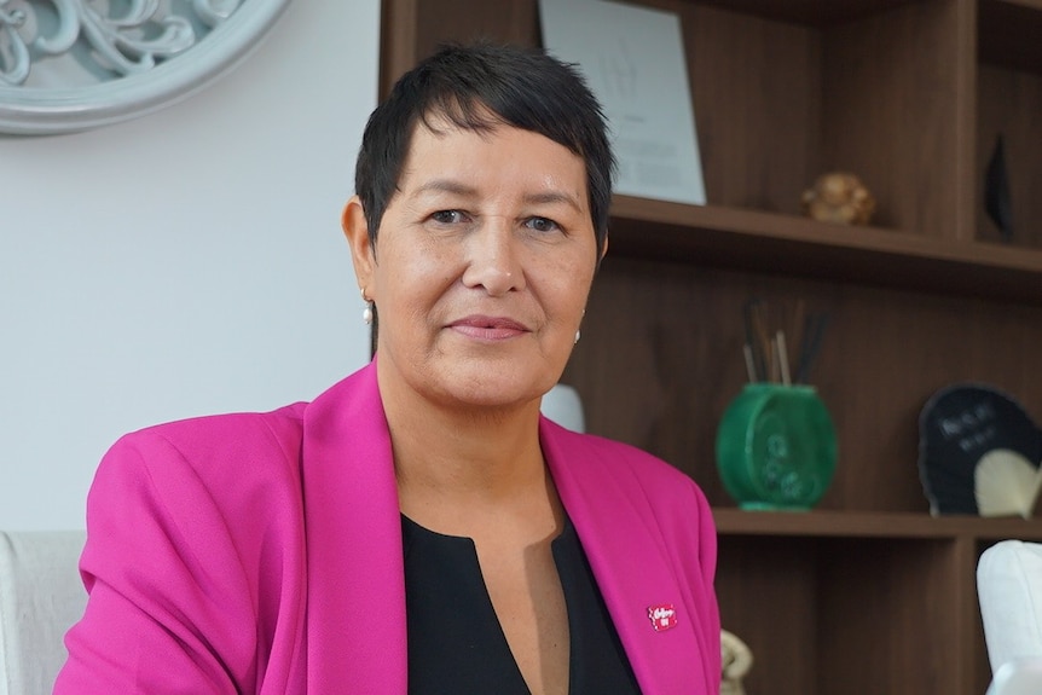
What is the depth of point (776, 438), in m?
2.455
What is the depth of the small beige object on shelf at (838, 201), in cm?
252.1
